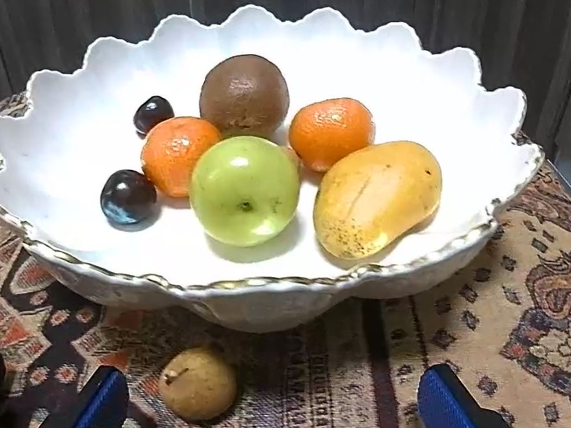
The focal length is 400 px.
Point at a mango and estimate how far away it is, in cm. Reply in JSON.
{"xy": [383, 188], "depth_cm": 16.2}
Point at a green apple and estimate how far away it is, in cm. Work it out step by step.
Pixel: (245, 182)
Edge pixels: (235, 245), (253, 136)
Span in pixels = √((253 - 235)² + (245 - 136)²) = 110 px
Actual span ≈ 4.6 cm
Depth = focal length · actual span / span in pixels = 400 · 4.6 / 110 = 16.7 cm
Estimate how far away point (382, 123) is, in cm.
24.8
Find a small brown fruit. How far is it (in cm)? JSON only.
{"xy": [198, 383], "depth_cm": 12.5}
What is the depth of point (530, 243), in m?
0.188
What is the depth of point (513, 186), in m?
0.129
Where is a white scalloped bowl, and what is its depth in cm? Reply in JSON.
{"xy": [57, 153], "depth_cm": 20.4}
